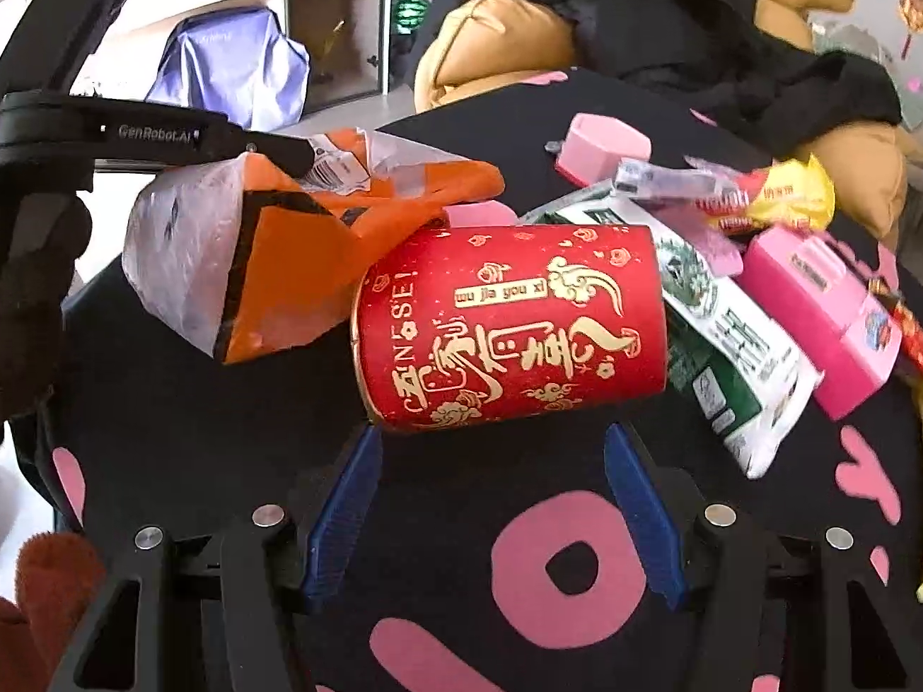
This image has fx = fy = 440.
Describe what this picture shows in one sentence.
Open gripper jaws with blue pads reach over a black cloth with pink shapes, toward a red paper cup on its side, while another black gripper at the left holds an orange and clear plastic package and other small packages lie to the right.
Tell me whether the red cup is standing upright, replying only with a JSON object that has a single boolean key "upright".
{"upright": false}
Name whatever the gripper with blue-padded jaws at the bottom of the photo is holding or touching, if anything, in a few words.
Nothing; its jaws are open and empty.
What's the grasp width for the tipped red cup at <513, 326>?
5.8cm
